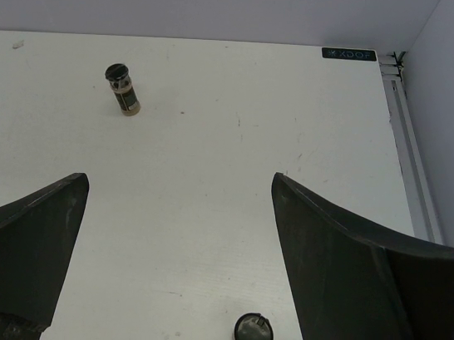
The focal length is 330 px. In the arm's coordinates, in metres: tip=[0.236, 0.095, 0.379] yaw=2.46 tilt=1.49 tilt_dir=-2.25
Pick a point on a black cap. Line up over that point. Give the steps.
Black cap: at (252, 327)
Spot straight below the gripper: (211, 306)
Gap right in the image ~ 0.046 m
Gap up in the image ~ -0.035 m
Image right, in the arm's axes = (cos(yaw), sin(yaw)) = (cos(2.46), sin(2.46)) = (-0.777, 0.630)
Image up, in the arm's axes = (-sin(yaw), cos(yaw)) = (-0.630, -0.777)
Move = gap right * image right + gap up * image up = 0.046 * (-0.777, 0.630) + (-0.035) * (-0.630, -0.777) = (-0.014, 0.056) m
Goal = tip + move = (0.236, 0.095) + (-0.014, 0.056) = (0.222, 0.151) m
Length of the move = sqrt((-0.014)**2 + 0.056**2) = 0.058 m
Lined up to begin with (within 0.02 m)? 0.058 >= 0.02, so no
